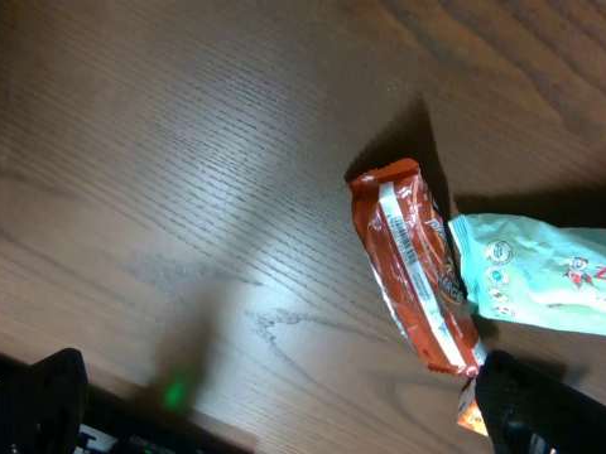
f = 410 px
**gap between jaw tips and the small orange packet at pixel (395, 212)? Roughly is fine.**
158 millimeters

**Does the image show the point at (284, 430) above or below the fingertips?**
below

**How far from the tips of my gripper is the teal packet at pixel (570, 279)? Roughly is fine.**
198 millimeters

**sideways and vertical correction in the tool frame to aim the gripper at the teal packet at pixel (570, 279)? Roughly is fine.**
right by 156 millimeters and down by 48 millimeters

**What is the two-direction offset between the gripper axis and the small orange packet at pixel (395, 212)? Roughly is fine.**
right by 66 millimeters and down by 22 millimeters

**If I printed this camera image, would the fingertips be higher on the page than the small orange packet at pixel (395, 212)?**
no

